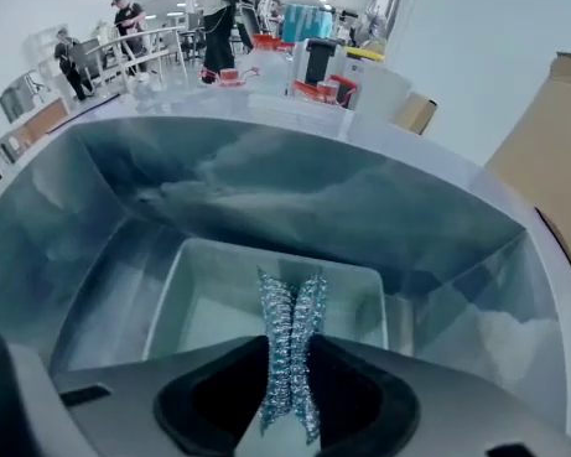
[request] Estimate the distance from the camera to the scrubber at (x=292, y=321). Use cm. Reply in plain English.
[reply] The depth of the scrubber at (x=292, y=321) is 9.8 cm.
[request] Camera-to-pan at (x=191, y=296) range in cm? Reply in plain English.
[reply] The z-distance from the camera to the pan at (x=191, y=296) is 13.7 cm.
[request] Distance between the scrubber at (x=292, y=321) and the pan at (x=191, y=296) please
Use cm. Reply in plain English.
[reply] A straight line from the scrubber at (x=292, y=321) to the pan at (x=191, y=296) would be 9.0 cm long.
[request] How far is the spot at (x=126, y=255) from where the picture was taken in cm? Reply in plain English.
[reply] The spot at (x=126, y=255) lies at roughly 15.9 cm from the camera.
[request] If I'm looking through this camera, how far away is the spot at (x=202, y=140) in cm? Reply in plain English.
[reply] From the lens, the spot at (x=202, y=140) is about 9.2 cm away.
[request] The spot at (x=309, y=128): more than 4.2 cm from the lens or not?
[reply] yes
